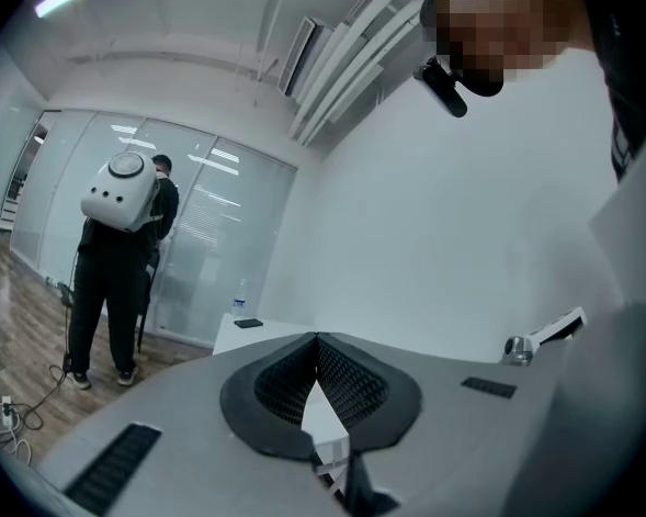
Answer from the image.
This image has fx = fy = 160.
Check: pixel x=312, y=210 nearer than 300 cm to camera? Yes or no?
Yes.
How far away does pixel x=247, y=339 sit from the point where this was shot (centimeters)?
~63.3 cm.
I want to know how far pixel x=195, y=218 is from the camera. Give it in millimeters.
~1426 mm.
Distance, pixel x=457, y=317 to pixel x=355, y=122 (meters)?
~2.237 m.
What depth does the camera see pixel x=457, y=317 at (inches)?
~17.0 in.
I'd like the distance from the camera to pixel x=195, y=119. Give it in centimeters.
~129.0 cm.
